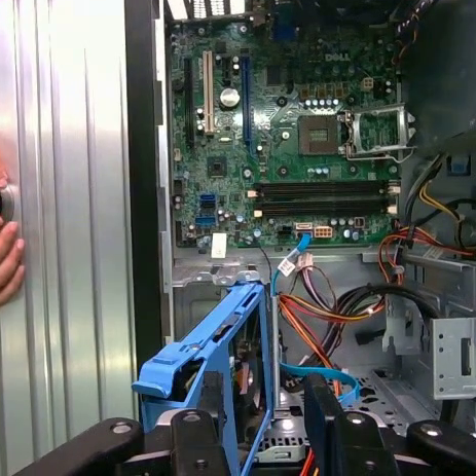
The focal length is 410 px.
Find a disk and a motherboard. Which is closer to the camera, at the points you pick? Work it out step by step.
Disk: pixel (202, 346), depth ≈ 21.0 cm
Motherboard: pixel (289, 137), depth ≈ 44.2 cm
Compare the depths: 21.0 < 44.2
Closer: disk
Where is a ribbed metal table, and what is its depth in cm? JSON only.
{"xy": [64, 241], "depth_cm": 46.5}
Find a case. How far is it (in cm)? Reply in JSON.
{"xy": [168, 276], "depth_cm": 29.6}
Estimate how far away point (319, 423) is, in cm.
11.8
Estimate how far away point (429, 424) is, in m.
0.11
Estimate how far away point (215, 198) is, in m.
0.44
